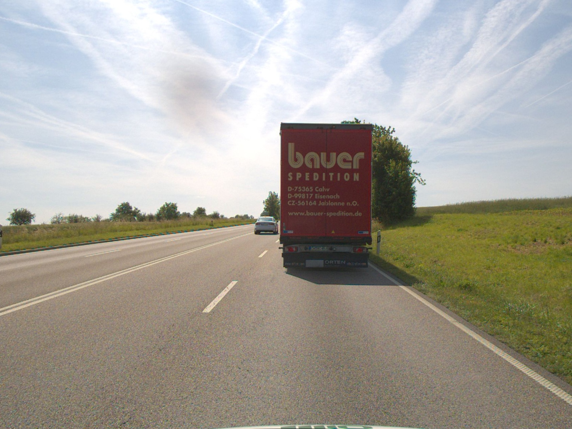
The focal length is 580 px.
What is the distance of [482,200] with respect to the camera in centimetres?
6590

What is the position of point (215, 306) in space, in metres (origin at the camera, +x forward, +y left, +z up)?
(9.76, 1.19, -1.47)

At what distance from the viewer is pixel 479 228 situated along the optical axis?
3424cm

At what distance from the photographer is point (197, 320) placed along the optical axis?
332 inches

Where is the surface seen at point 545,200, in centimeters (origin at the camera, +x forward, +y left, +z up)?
(6066, -2744, 145)

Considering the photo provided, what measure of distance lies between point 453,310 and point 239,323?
142 inches

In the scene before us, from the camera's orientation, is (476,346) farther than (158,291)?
No

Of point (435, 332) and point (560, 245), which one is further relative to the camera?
point (560, 245)

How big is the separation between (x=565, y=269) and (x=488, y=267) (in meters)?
2.43

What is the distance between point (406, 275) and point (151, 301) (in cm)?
736

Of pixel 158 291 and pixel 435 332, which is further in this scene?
pixel 158 291

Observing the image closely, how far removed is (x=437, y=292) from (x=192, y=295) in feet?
16.1

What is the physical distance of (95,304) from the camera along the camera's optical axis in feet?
32.4

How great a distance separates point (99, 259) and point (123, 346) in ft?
46.2

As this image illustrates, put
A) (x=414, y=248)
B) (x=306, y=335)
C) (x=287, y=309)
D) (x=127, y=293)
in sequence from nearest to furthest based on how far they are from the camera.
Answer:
1. (x=306, y=335)
2. (x=287, y=309)
3. (x=127, y=293)
4. (x=414, y=248)

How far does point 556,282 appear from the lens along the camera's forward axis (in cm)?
1302

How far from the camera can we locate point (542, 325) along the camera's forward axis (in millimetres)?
8061

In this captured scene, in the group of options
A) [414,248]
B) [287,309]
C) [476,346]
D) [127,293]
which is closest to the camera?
[476,346]

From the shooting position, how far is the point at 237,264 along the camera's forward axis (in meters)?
17.8

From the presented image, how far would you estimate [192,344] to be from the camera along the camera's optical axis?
22.5ft

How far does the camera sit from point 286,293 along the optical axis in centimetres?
1145

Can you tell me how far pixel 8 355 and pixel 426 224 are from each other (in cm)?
3555

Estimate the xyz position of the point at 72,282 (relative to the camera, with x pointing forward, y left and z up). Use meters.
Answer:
(13.25, 4.88, -1.47)
